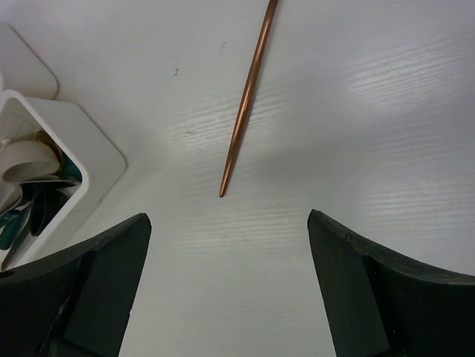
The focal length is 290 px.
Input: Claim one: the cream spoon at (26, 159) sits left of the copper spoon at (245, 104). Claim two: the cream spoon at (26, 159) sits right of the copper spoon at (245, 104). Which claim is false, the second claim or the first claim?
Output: The second claim
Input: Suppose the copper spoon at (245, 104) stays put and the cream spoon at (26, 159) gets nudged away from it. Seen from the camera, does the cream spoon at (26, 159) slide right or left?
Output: Left
